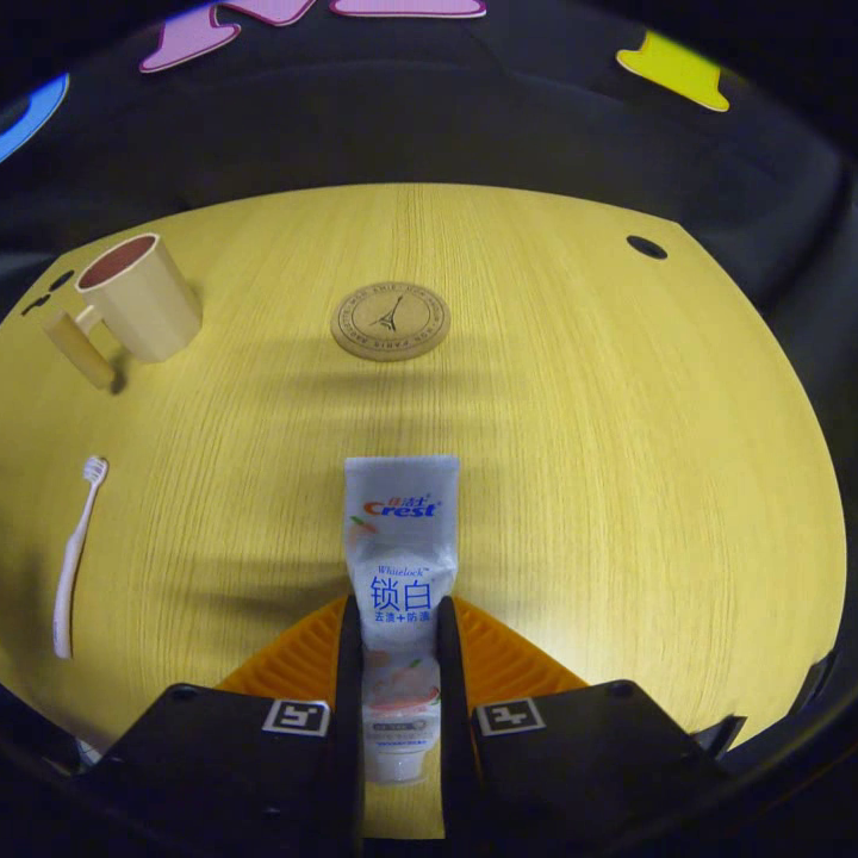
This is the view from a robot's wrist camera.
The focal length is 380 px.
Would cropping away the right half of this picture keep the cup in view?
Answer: yes
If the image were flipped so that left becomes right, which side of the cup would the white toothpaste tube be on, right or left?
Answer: left
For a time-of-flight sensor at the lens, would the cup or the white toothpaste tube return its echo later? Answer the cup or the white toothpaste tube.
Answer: the cup
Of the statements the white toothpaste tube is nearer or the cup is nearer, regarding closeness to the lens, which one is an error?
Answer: the cup is nearer
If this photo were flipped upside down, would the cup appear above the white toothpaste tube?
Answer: no
